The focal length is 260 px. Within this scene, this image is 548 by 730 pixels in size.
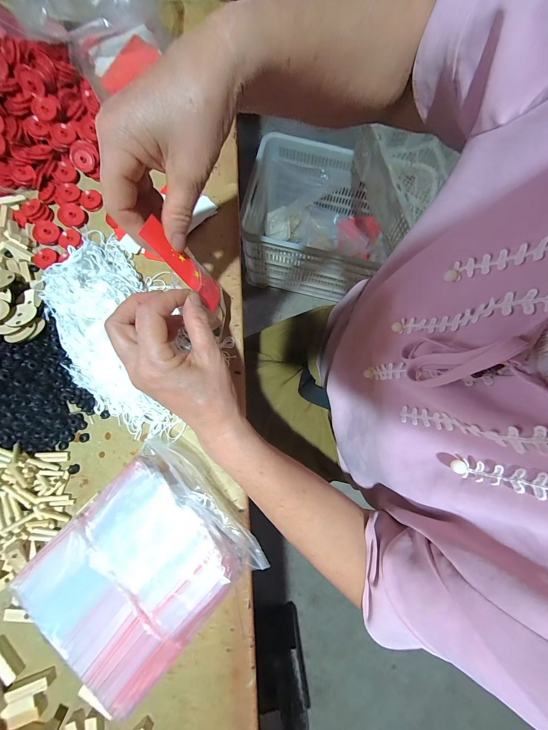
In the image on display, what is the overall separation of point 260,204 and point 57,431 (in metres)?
1.13

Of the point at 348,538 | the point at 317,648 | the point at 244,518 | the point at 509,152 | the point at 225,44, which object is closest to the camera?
the point at 225,44

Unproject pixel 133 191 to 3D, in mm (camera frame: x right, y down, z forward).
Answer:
(-98, -121, 179)

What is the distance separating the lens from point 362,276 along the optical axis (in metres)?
0.92

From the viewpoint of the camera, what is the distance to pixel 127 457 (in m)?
0.30

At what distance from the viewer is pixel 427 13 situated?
0.22 metres

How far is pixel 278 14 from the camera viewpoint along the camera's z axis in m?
0.16

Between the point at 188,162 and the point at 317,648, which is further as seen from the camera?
the point at 317,648

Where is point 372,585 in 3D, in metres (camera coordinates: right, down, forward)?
(0.088, 0.198, 0.229)

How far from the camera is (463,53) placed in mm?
198

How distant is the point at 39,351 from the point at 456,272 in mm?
446

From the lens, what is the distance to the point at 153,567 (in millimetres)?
250

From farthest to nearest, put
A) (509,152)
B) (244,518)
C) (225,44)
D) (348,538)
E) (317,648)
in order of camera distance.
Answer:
(317,648)
(244,518)
(348,538)
(509,152)
(225,44)

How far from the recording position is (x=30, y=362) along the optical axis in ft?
0.94

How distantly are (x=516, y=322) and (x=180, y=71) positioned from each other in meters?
0.26

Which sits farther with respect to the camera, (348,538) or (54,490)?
(54,490)

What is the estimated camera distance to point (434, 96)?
234 millimetres

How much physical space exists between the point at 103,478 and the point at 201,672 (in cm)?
22.5

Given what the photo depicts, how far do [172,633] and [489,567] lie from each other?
273 millimetres

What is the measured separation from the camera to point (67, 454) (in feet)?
0.97

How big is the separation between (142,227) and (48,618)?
1.202 feet

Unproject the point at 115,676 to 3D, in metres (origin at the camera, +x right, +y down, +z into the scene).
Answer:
(-0.143, 0.281, 0.231)

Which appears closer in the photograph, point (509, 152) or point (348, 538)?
point (509, 152)
